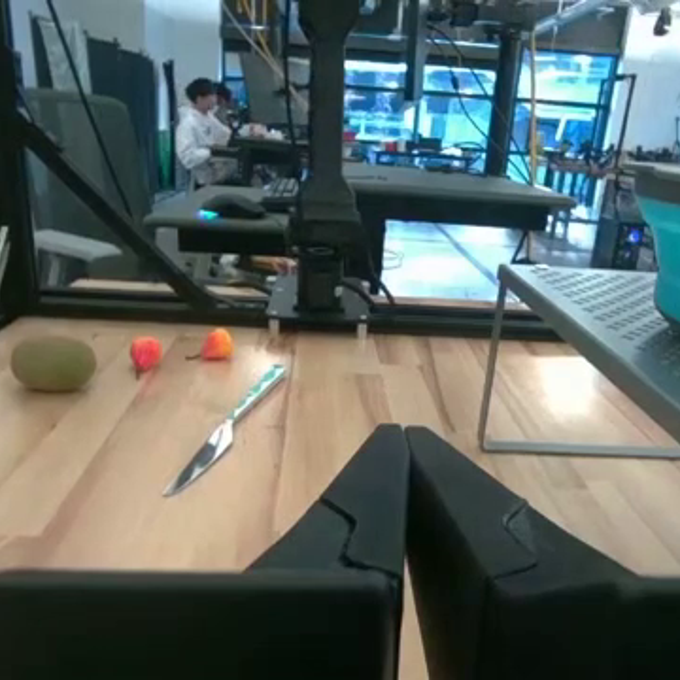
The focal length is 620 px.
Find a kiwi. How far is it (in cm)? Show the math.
Position in the image: (53, 365)
Opposite edges: (53, 337), (53, 391)
Apparent span = 391 - 337 = 54 px
Actual span ≈ 4.9 cm
Distance from the camera = focal length × actual span / apparent span = 620 × 4.9 / 54 = 56.3 cm
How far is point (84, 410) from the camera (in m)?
0.524
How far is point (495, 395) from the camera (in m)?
0.615
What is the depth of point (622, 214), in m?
4.911
